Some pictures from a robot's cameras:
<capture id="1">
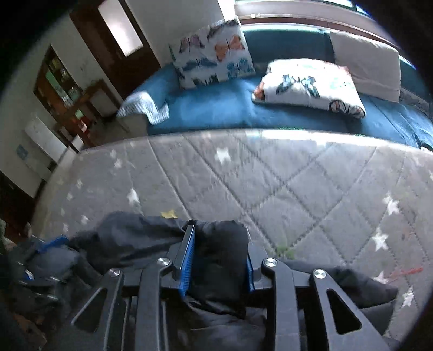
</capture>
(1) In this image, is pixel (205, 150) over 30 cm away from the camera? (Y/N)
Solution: N
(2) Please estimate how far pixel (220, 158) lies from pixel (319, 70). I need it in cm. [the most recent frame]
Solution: 92.2 cm or so.
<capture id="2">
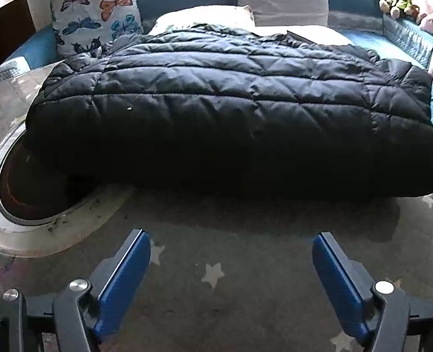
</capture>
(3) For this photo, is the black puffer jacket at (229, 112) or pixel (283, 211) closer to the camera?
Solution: I'd say the black puffer jacket at (229, 112).
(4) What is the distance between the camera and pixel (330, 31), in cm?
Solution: Looks like 49.2 cm.
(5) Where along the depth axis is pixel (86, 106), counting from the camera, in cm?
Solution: About 19.4 cm from the camera.
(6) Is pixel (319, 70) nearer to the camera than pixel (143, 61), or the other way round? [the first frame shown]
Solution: Closer: pixel (319, 70)
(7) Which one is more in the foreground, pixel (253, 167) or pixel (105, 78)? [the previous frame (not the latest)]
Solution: Going with pixel (253, 167).
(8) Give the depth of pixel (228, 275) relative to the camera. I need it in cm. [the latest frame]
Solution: The depth is 18.7 cm.
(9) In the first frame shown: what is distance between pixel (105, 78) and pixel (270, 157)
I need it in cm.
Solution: Around 223.7 cm, point to point.
